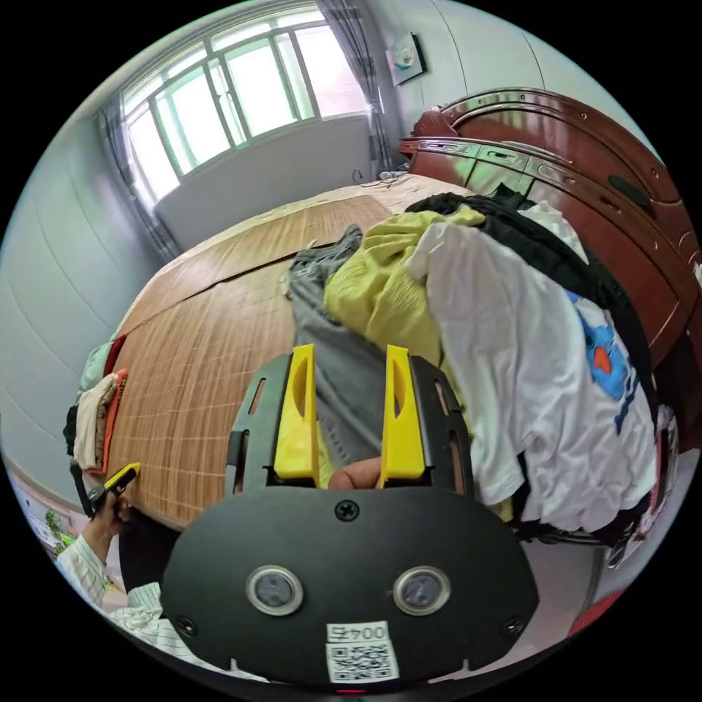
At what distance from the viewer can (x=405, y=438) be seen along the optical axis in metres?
0.07

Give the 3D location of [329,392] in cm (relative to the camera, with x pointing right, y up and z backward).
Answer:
(-3.1, -4.9, -26.4)

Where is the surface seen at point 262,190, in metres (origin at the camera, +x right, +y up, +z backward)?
(-0.890, 1.623, -1.513)

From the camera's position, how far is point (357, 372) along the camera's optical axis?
0.26m

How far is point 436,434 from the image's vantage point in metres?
0.07

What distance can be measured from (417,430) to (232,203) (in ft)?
8.13

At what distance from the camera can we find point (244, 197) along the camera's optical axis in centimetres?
151.7

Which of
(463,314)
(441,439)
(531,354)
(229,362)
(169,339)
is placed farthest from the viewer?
(169,339)

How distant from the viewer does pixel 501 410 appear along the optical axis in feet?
0.66

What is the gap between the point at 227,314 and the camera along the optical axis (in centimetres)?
54.7

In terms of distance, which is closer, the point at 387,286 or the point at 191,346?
the point at 387,286

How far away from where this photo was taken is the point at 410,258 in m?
0.25

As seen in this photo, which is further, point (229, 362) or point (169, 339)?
point (169, 339)

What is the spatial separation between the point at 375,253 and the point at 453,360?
18.6cm

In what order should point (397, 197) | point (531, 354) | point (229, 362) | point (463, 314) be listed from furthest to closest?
point (397, 197) → point (229, 362) → point (463, 314) → point (531, 354)

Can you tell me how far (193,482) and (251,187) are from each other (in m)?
2.34

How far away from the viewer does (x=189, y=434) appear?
0.33 metres

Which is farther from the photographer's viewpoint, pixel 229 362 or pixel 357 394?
pixel 229 362

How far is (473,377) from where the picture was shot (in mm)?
235

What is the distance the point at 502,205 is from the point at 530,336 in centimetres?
56.3

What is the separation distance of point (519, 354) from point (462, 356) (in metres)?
0.08

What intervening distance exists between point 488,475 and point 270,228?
4.196 ft

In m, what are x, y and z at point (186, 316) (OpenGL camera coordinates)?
(-0.621, 0.144, -0.606)
